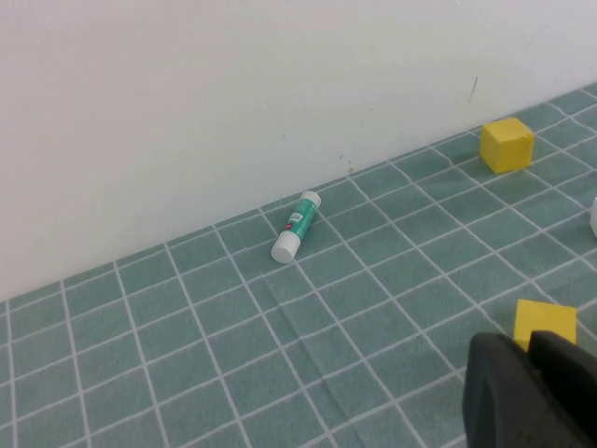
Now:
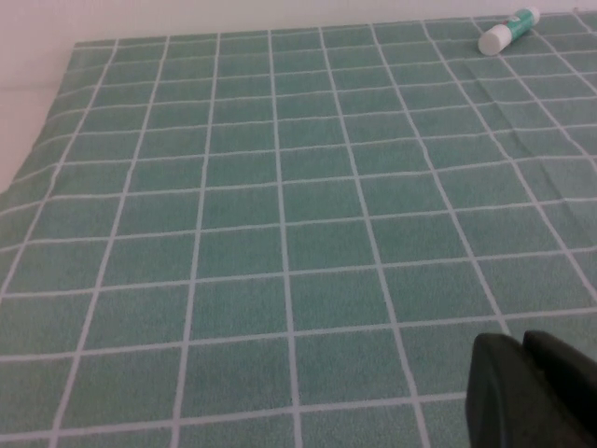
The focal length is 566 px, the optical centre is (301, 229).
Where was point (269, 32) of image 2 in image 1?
[62, 284]
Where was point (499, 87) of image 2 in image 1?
[301, 310]
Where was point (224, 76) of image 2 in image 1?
[22, 375]
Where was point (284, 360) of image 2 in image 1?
out of view
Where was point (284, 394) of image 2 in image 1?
out of view
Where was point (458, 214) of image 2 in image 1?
out of view
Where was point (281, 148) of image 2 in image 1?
out of view
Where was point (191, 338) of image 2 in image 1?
out of view
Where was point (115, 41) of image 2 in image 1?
out of view
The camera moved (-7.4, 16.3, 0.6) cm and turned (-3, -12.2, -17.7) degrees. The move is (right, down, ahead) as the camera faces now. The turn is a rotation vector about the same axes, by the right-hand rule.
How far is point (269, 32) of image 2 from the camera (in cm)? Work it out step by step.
Match in image 1: (62, 284)
Lens distortion: small
With the camera's turn undone = (62, 284) rotated by (3, 12.2, 17.7) degrees = (192, 199)
Parallax in y = 199 - 32 = 167 px
Pixels from centre = 199 - 229 = -30 px
Depth = (focal length · move down - pixels from centre · move ahead) / parallax = (566 · 16.3 - (-30) · 0.6) / 167 = (9225.8 - (-18)) / 167 = 9243.8 / 167 = 55.4 cm
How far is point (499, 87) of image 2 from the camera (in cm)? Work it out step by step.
Match in image 1: (301, 310)
Lens distortion: small
With the camera's turn undone = (301, 310) rotated by (3, 12.2, 17.7) degrees = (400, 296)
Parallax in y = 296 - 87 = 209 px
Pixels from centre = 296 - 229 = 67 px
Depth = (focal length · move down - pixels from centre · move ahead) / parallax = (566 · 16.3 - 67 · 0.6) / 209 = (9225.8 - 40.2) / 209 = 9185.6 / 209 = 44.0 cm
